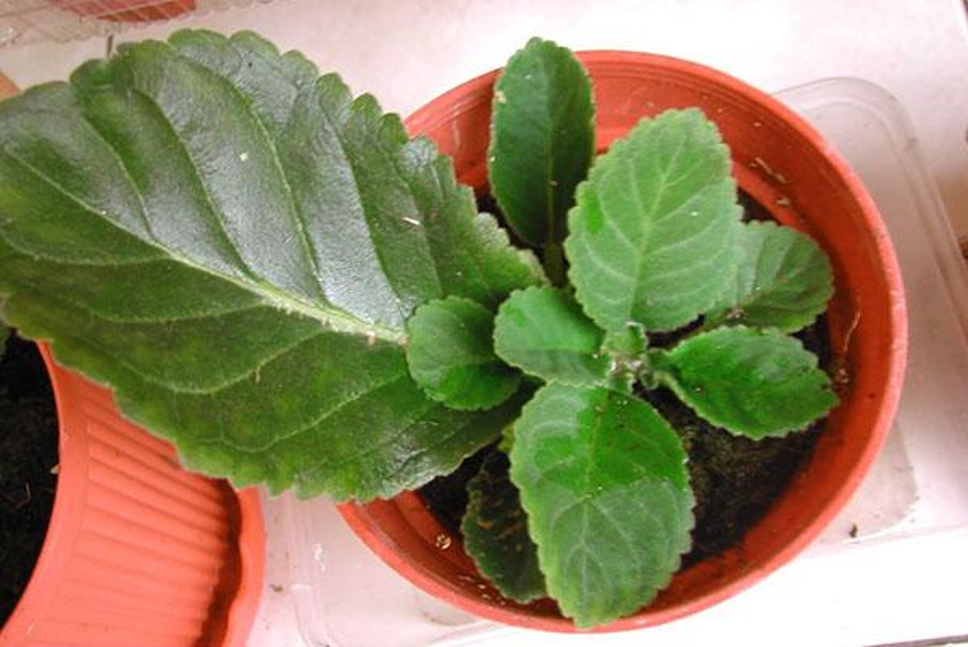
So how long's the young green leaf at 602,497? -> The longest measurement of the young green leaf at 602,497 is around 4.7 centimetres.
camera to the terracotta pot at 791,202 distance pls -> The estimated depth of the terracotta pot at 791,202 from the camera is 36.4 centimetres.
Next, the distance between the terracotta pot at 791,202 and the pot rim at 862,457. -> The segment joining the terracotta pot at 791,202 and the pot rim at 862,457 has a length of 6.8 centimetres.
